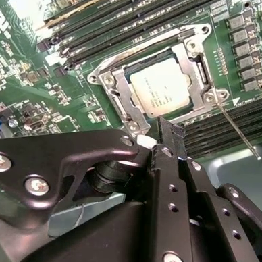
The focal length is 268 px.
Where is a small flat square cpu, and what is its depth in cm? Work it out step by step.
Position in the image: (160, 89)
Edge pixels: (151, 65), (171, 112)
Size in the image = sqrt((171 - 151)^2 + (112 - 65)^2) = 51 px
True size ≈ 4.3 cm
Distance from the camera = focal length * true size / size in the image = 268 * 4.3 / 51 = 22.6 cm
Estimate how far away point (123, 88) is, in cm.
21.5
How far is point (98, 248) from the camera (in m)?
0.07
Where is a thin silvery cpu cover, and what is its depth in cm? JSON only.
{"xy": [121, 90], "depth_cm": 21.6}
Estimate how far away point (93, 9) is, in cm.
18.7
